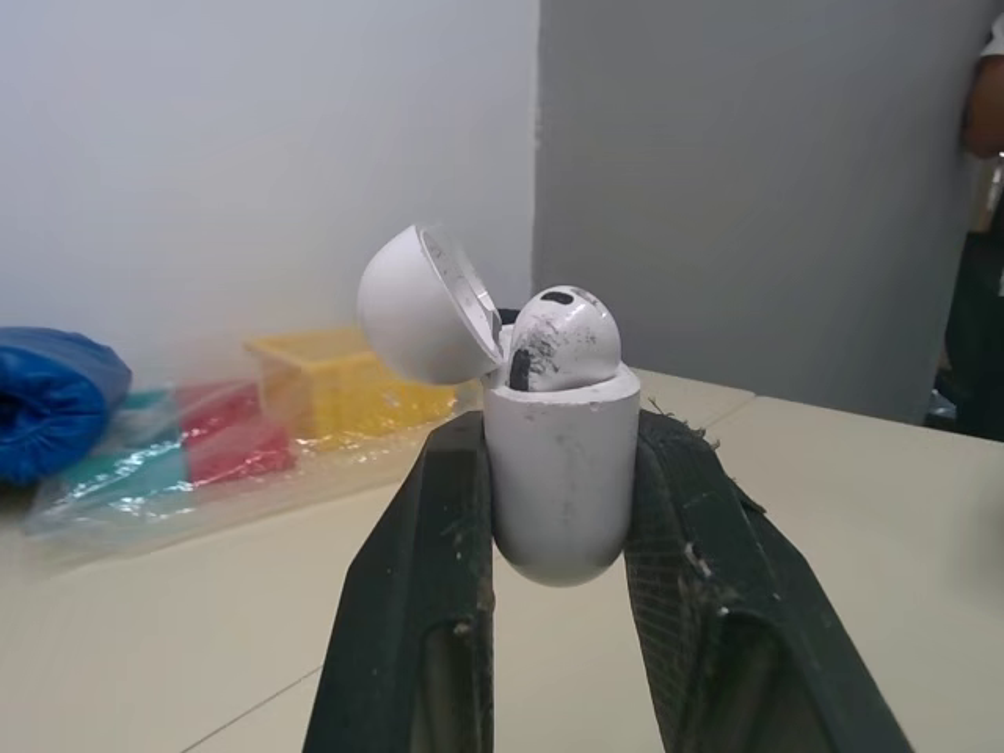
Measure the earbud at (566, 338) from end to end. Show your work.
True span: about 1.3 cm
Opposite edges: (512, 338), (618, 338)
Span in the image = 618 - 512 = 106 px
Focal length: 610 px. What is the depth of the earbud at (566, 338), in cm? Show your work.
Distance = focal length * true span / span in the image = 610 * 1.3 / 106 = 7.5 cm
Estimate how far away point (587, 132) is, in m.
0.843
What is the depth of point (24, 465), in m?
0.389
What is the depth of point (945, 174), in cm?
86.6
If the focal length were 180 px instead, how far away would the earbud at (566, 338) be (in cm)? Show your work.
Distance = focal length * true span / span in the image = 180 * 1.3 / 106 = 2.2 cm
